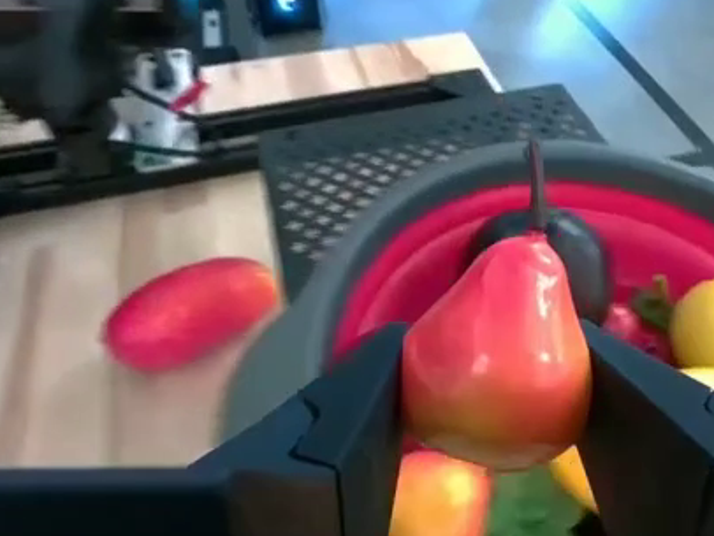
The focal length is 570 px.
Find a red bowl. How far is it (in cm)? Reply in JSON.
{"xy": [665, 241], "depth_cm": 24.8}
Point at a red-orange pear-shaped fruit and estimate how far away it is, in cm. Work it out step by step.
Pixel: (493, 352)
Opposite edges: (464, 273), (520, 467)
Span in the image = sqrt((520 - 464)^2 + (467 - 273)^2) = 202 px
Actual span ≈ 3.1 cm
Depth = focal length * actual span / span in the image = 570 * 3.1 / 202 = 8.7 cm
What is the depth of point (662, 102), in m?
2.051
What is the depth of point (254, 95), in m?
0.610
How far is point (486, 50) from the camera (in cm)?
222.6
